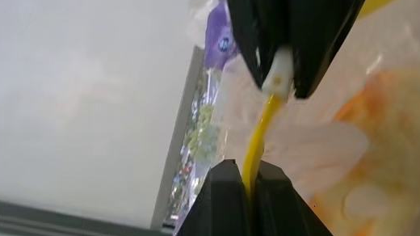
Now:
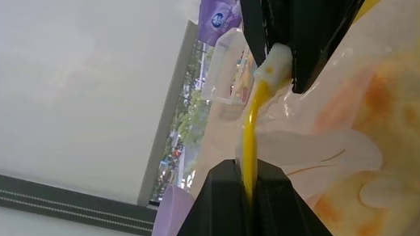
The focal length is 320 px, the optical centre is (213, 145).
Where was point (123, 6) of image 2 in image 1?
[130, 30]
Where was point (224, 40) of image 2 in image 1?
[232, 65]
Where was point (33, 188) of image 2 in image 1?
[46, 216]
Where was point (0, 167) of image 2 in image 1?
[13, 196]
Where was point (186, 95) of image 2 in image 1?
[194, 111]
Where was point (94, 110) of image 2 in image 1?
[104, 134]
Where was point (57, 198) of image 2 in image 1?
[70, 224]
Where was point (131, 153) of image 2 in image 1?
[142, 176]
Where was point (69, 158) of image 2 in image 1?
[81, 184]
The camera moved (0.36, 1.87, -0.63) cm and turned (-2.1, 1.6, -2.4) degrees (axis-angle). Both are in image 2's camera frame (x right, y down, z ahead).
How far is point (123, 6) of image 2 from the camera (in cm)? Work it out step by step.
In image 1: (130, 30)
Lens distortion: small
Corrected for the turn = (130, 30) rotated by (2.1, -1.6, 2.4) degrees = (124, 12)
Shift in y = 12 - 6 = 6 px, too small to triangulate
Depth: about 69.4 cm
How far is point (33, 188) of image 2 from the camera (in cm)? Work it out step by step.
In image 1: (46, 216)
Lens distortion: small
Corrected for the turn = (46, 216) rotated by (2.1, -1.6, 2.4) degrees = (33, 197)
Shift in y = 197 - 188 = 9 px, too small to triangulate
Depth: about 67.6 cm
